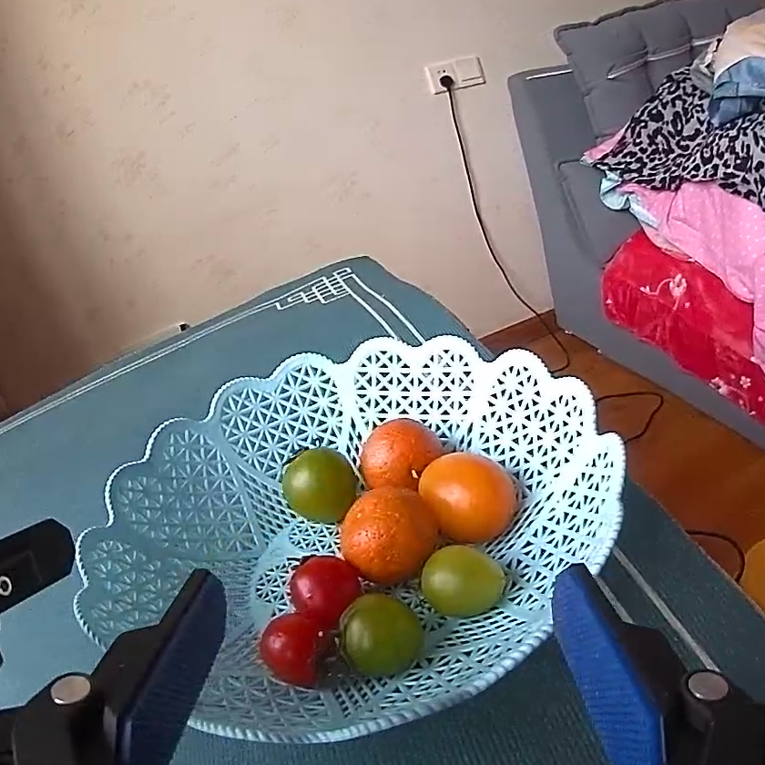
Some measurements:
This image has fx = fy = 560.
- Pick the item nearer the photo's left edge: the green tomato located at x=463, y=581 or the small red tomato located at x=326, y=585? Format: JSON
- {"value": "the small red tomato"}
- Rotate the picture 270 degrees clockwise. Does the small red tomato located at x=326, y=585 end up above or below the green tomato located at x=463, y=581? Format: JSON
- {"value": "below"}
